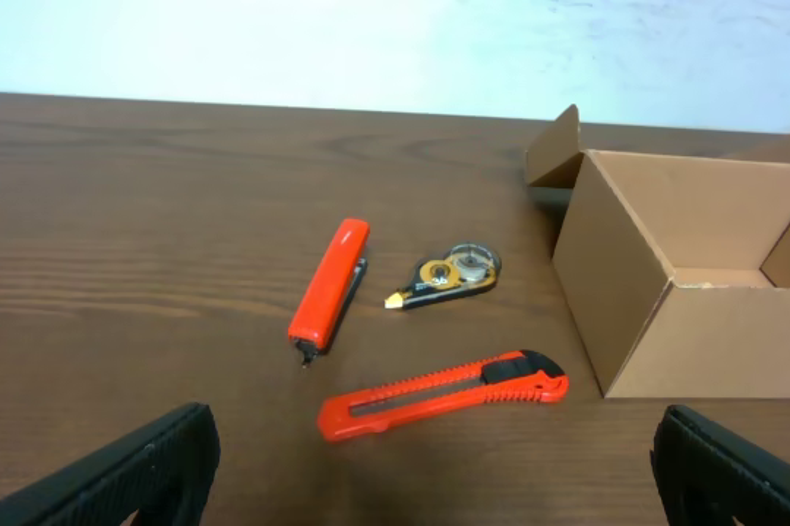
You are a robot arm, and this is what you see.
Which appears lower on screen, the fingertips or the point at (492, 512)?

the point at (492, 512)

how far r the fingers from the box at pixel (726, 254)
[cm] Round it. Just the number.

39

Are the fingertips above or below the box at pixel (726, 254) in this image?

below

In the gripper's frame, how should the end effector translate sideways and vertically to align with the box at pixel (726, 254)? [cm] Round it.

right by 24 and down by 9

